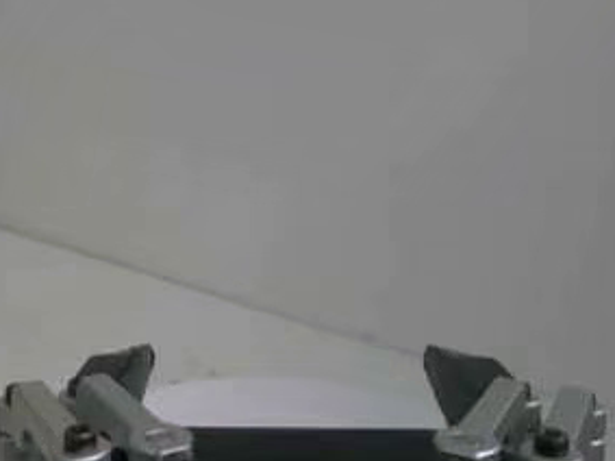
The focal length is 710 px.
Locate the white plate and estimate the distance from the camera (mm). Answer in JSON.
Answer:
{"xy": [316, 407], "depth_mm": 426}

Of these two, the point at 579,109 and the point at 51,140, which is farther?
the point at 51,140

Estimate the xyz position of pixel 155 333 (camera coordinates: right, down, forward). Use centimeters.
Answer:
(-11.0, 7.4, 50.9)

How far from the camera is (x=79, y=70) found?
1.911 ft

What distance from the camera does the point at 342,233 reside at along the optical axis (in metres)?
0.565

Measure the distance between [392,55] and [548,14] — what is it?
0.360 ft

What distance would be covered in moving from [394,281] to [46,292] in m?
0.268

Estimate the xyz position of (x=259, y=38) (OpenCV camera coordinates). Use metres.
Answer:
(-0.038, -0.149, 0.543)

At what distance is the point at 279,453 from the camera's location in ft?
0.537

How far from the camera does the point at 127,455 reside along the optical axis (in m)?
0.153

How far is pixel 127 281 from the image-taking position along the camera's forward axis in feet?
1.911

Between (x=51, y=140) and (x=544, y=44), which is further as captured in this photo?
(x=51, y=140)

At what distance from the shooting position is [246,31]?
1.784ft

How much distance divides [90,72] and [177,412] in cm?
32.3

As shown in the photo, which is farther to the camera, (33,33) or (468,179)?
(33,33)

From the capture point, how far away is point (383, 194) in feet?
1.806

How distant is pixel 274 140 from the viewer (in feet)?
1.833

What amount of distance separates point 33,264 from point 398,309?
0.299 metres
